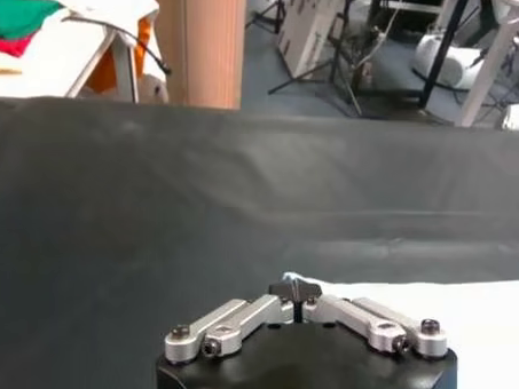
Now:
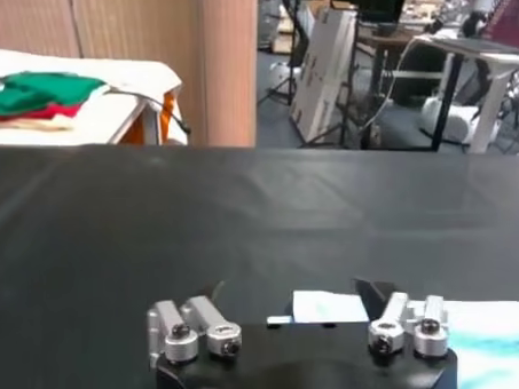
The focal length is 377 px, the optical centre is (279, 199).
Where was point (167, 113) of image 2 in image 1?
[143, 47]
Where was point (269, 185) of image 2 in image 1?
[273, 168]
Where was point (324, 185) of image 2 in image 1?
[339, 170]
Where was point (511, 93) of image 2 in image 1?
[517, 39]
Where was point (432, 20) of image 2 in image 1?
out of view
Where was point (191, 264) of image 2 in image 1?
[179, 291]
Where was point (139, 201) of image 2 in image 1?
[108, 188]
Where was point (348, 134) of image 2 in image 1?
[339, 71]
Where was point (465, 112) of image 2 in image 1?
[462, 55]
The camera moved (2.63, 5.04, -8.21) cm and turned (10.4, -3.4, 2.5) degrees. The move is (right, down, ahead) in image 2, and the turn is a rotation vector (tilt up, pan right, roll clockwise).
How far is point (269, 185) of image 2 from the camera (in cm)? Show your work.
Same point in image 1: (273, 168)
Lens distortion: small
With the camera's turn undone = (273, 168) rotated by (-10.4, 3.4, -2.5) degrees = (296, 236)
Shift in y = 236 - 185 = 51 px
Pixels from centre = 236 - 199 = 37 px
Depth = (focal length · move down - pixels from centre · move ahead) / shift = (377 · 5.04 - 37 · (-8.21)) / 51 = (1900.08 - (-303.77)) / 51 = 2203.85 / 51 = 43.2 cm
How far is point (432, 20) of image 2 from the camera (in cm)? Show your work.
Same point in image 1: out of view, so can't triangulate
Estimated depth ≈ 303.9 cm
